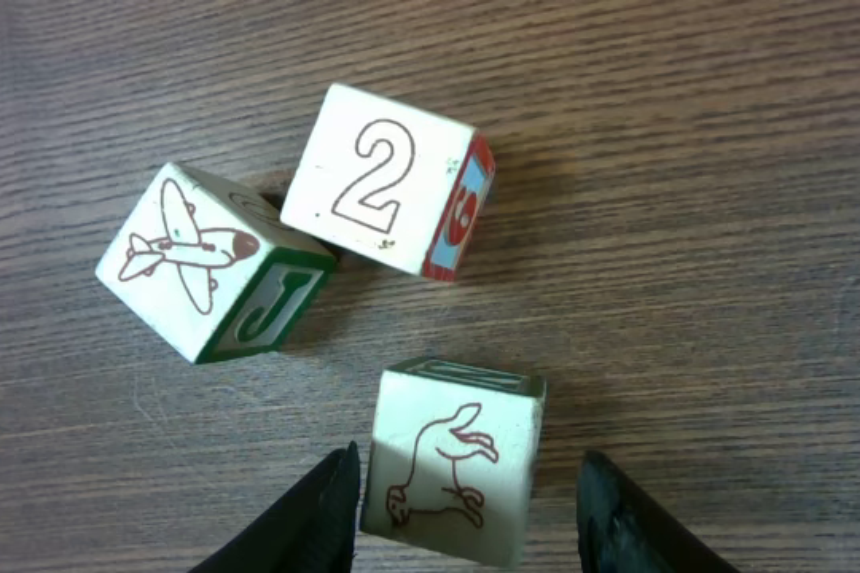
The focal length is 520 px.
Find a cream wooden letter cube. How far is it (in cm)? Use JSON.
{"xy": [461, 413], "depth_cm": 8.9}
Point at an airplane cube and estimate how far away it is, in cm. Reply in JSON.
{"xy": [209, 268], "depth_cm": 10.0}
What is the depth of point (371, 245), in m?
0.094
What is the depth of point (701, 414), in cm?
11.1
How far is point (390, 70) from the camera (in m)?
0.128
